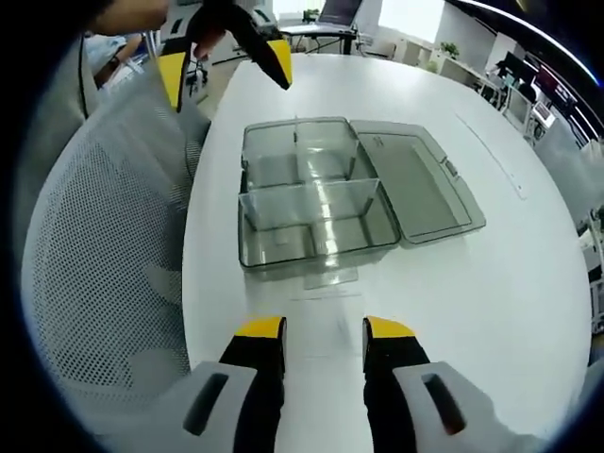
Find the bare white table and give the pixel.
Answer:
[528, 283]

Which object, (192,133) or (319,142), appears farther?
(192,133)

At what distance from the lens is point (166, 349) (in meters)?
0.121

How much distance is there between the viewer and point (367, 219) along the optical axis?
19.1 centimetres

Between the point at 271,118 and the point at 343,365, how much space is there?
340 mm

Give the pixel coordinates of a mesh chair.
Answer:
(104, 274)

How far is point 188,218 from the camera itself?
190mm

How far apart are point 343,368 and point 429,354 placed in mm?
83

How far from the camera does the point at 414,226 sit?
18.2 centimetres

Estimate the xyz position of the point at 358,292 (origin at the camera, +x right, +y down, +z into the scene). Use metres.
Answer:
(0.036, 0.054, 0.164)

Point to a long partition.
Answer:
[311,203]

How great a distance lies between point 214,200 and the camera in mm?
202

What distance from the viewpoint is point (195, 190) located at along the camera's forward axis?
209mm

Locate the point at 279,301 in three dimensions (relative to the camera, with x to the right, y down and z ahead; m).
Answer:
(-0.031, 0.061, 0.157)

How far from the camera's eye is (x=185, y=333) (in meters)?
0.134

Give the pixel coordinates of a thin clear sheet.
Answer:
(330, 276)

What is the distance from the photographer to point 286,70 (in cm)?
11.6

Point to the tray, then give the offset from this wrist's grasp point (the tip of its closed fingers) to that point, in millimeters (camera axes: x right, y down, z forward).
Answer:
[283, 247], offset (-41, -39, 53)

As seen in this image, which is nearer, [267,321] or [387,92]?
[267,321]

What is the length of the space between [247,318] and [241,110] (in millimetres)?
336

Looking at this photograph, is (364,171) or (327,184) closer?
(327,184)

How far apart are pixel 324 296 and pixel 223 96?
1.472 ft
